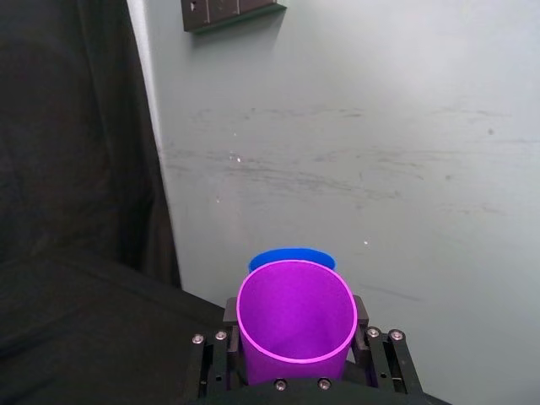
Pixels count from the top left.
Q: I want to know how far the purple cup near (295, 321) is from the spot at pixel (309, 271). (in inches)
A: They're about 1.2in apart.
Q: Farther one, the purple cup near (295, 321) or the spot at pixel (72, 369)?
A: I'd go with the spot at pixel (72, 369).
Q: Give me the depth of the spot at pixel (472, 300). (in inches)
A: I'd estimate 21.4in.
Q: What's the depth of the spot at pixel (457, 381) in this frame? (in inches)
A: Estimated at 23.3in.
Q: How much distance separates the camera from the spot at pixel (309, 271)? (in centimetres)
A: About 16.4cm.
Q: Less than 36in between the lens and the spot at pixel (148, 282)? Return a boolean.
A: True
